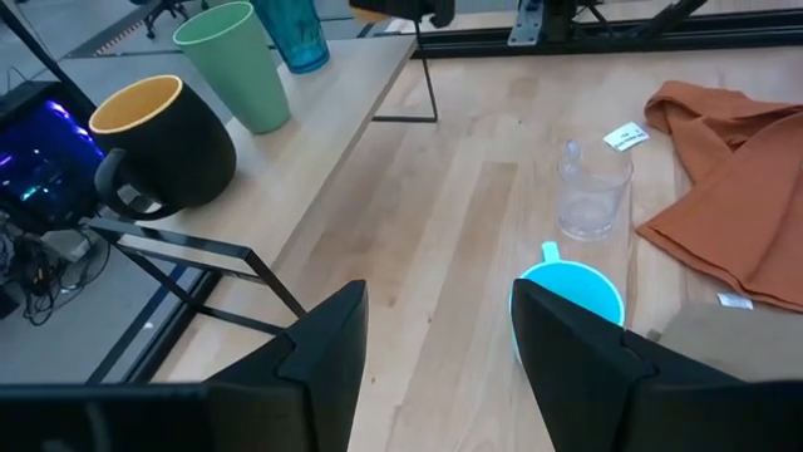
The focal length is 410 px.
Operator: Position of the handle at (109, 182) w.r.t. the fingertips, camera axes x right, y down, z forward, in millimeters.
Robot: -257, -59, 226
